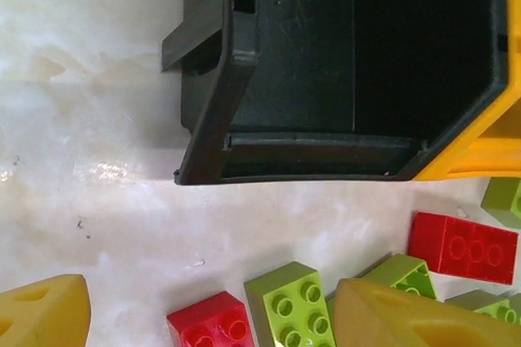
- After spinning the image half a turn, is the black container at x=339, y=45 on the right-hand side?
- No
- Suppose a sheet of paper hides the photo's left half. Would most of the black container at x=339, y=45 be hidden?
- No
